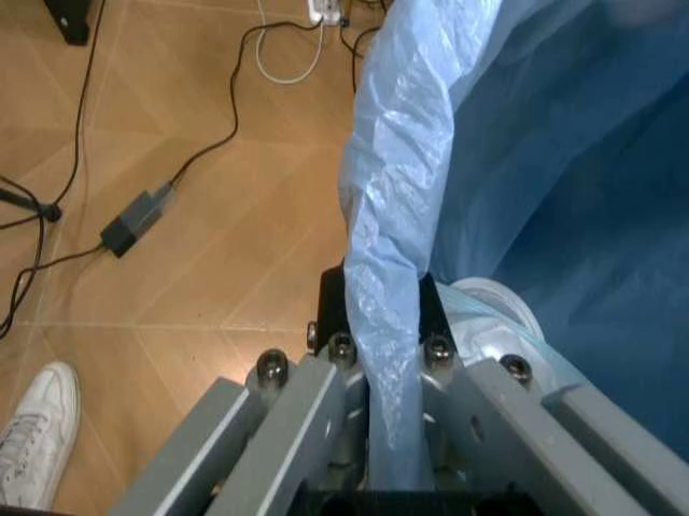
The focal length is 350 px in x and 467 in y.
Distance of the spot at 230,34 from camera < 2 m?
Yes
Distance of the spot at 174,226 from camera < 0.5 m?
No
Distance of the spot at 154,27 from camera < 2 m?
Yes
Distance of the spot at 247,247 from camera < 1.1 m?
Yes
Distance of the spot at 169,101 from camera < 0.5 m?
No
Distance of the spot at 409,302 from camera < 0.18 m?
Yes
